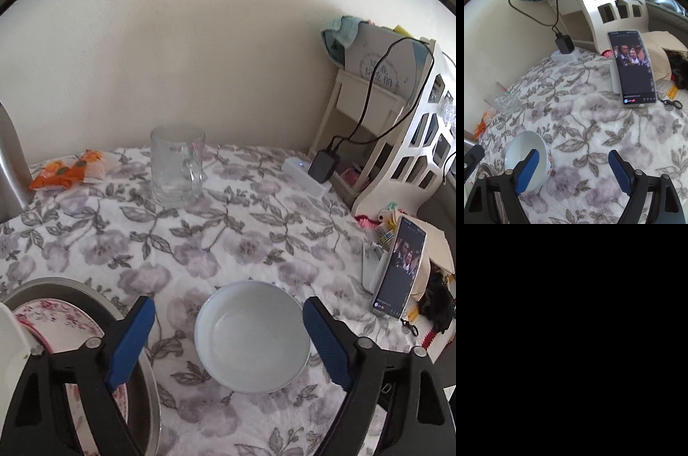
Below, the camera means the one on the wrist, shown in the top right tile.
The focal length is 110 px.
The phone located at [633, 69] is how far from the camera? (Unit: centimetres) It's roughly 16.8 cm from the lens.
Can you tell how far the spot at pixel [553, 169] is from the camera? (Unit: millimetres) Roughly 179 mm from the viewpoint.
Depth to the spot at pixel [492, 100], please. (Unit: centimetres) Approximately 26.0 cm.
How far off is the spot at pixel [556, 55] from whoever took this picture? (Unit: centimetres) 36.7 cm or so.
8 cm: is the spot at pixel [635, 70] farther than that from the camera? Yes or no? yes
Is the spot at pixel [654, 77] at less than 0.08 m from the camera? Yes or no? no
